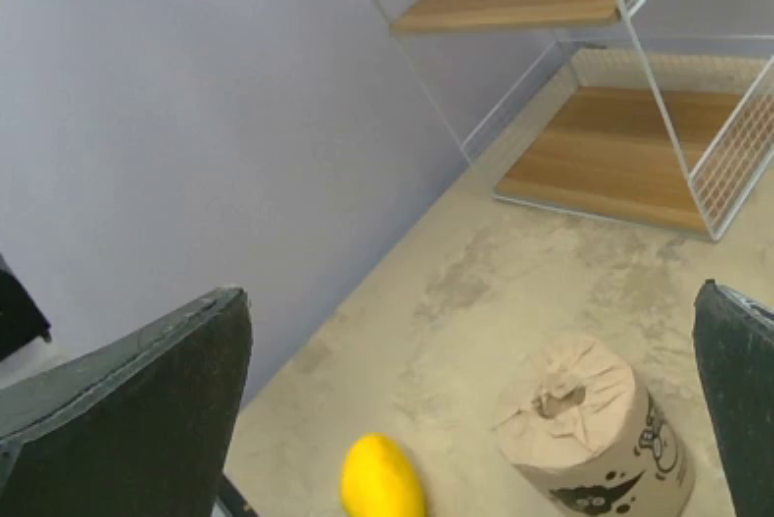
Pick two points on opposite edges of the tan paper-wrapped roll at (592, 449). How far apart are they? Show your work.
True size ≈ 9.2 cm
Edges: (548, 494), (648, 394)
Apparent size = sqrt((648 - 548)^2 + (494 - 394)^2) = 141 px
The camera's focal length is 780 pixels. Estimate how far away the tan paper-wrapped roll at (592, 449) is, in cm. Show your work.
Distance = focal length * true size / apparent size = 780 * 9.2 / 141 = 50.9 cm
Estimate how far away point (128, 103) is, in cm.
76.0
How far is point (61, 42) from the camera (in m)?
0.712
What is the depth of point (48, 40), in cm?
70.5
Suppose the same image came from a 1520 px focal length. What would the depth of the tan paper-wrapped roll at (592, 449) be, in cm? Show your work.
Distance = focal length * true size / apparent size = 1520 * 9.2 / 141 = 99.2 cm
